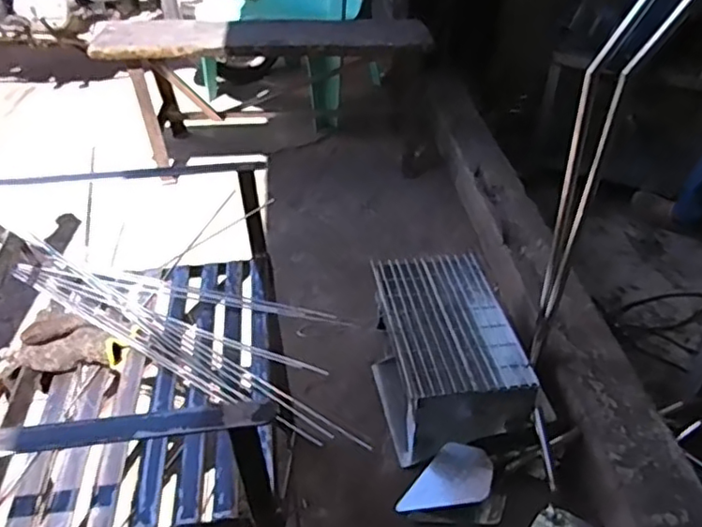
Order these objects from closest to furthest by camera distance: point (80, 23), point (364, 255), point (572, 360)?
1. point (572, 360)
2. point (364, 255)
3. point (80, 23)

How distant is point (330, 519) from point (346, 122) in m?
1.431

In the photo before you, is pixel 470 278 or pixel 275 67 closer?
pixel 470 278

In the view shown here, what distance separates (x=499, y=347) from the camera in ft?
3.760

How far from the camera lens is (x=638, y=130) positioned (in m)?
2.165

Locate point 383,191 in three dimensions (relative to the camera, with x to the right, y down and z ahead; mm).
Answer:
(101, -219, 1873)

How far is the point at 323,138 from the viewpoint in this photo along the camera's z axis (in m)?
2.201

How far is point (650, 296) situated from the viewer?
1931 mm

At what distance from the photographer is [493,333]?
117.8 centimetres

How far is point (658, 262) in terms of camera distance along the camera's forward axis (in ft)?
6.771

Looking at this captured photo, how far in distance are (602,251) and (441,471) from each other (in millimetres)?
1307

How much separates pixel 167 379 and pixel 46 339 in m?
0.158

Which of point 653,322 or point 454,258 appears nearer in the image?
point 454,258

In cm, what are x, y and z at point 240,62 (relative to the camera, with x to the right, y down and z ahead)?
(-45.1, -82.5, 254.9)

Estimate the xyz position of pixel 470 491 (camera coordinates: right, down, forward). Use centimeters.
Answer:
(20.7, 39.2, 104.7)

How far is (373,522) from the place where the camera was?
1.037m

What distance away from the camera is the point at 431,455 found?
1.100 m

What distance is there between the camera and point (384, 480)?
1093 millimetres

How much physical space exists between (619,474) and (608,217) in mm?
1512

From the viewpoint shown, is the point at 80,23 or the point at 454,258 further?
the point at 80,23

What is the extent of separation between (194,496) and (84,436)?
0.160 m

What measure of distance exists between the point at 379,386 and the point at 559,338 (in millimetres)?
386

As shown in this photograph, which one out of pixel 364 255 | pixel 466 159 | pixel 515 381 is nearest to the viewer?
pixel 515 381
